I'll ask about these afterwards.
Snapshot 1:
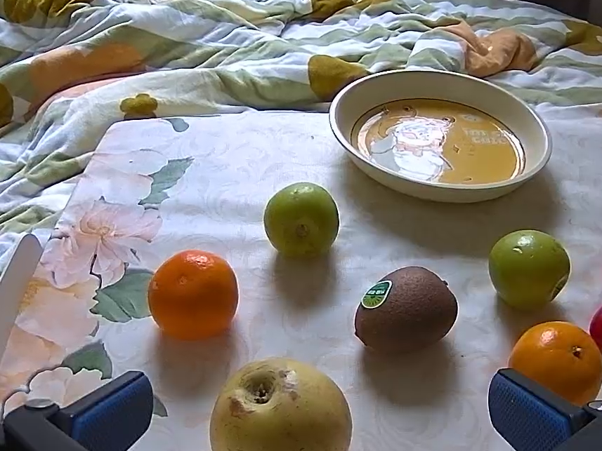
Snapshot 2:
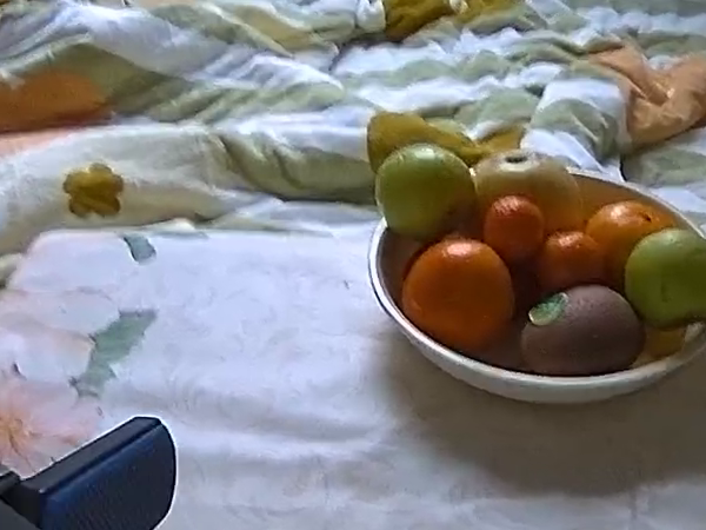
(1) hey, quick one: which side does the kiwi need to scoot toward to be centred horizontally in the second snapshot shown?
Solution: left
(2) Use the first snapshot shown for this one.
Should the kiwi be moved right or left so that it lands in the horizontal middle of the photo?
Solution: left
